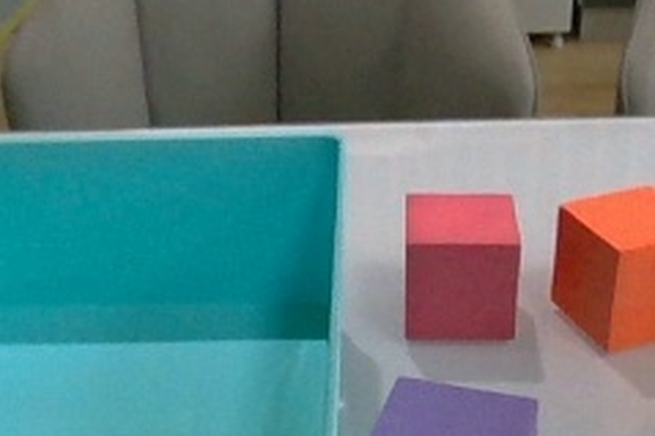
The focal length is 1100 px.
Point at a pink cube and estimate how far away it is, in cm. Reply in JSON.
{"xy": [464, 237], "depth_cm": 56.1}
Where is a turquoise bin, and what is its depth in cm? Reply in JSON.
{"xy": [61, 338], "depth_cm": 59.7}
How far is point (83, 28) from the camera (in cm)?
99.8
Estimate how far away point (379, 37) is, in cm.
101.1
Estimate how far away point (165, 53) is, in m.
1.047
